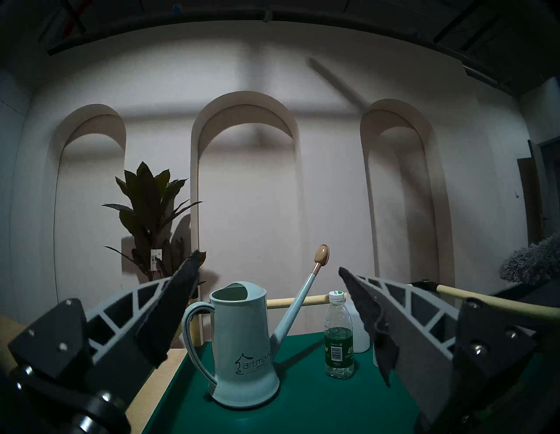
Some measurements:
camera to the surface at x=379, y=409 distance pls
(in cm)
29.7
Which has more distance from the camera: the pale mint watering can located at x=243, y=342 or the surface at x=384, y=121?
surface at x=384, y=121
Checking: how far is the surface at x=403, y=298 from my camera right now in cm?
7.8
